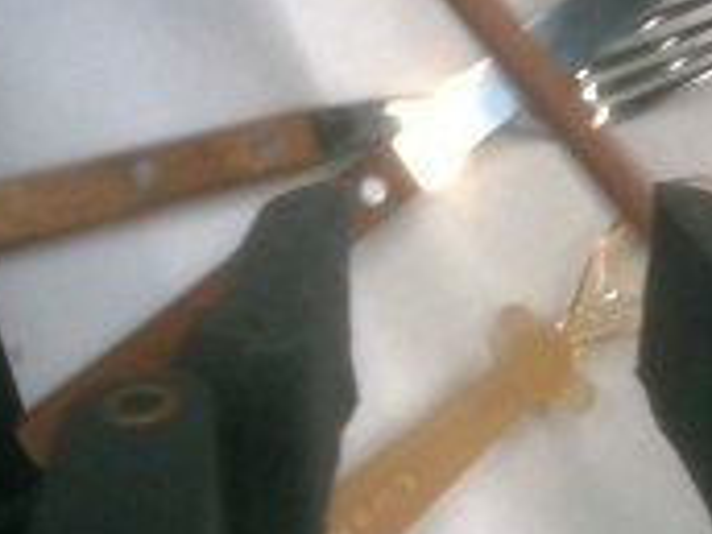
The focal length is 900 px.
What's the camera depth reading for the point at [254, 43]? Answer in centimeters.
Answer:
Roughly 21.0 centimetres from the viewpoint.
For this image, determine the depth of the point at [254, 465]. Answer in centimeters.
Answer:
That's 7.4 centimetres.
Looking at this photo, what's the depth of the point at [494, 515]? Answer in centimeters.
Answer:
Close to 19.7 centimetres.
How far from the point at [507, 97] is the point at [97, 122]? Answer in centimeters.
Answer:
About 9.3 centimetres apart.
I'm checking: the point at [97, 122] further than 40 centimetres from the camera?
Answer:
Nope
